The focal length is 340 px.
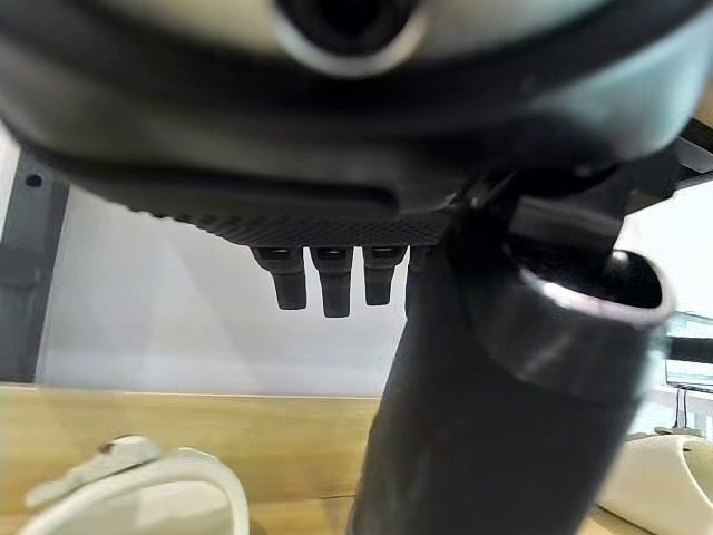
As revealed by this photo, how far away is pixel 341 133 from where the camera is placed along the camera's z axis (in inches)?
2.03

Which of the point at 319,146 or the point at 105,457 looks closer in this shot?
the point at 319,146

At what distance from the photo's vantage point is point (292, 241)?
0.09 m

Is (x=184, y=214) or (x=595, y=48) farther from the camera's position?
(x=184, y=214)

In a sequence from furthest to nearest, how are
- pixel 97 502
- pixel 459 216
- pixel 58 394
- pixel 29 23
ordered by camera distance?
1. pixel 58 394
2. pixel 97 502
3. pixel 459 216
4. pixel 29 23

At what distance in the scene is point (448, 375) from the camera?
0.215 ft

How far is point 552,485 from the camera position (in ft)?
0.20

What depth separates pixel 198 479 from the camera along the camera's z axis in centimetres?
16.6

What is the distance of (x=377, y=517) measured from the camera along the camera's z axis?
80 mm

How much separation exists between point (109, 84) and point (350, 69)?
0.03 metres

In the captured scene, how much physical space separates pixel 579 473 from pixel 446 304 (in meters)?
0.04

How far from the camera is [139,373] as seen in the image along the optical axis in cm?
27.6

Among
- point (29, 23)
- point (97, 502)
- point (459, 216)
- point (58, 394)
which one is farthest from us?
point (58, 394)

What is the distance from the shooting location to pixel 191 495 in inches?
6.30

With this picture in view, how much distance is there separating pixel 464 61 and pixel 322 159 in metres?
0.02

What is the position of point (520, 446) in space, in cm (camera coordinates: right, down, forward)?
(2.6, 2.9, 6.1)

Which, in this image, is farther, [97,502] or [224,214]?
[97,502]

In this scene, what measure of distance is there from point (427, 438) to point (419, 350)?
1.8 cm

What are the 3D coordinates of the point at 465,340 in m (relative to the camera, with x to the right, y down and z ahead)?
(0.017, 0.011, 0.062)

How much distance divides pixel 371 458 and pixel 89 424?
22.9cm

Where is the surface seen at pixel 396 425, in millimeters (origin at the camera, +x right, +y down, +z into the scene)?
(5, 32, 76)

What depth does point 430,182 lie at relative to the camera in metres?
0.06

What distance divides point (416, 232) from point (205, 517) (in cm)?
16.8
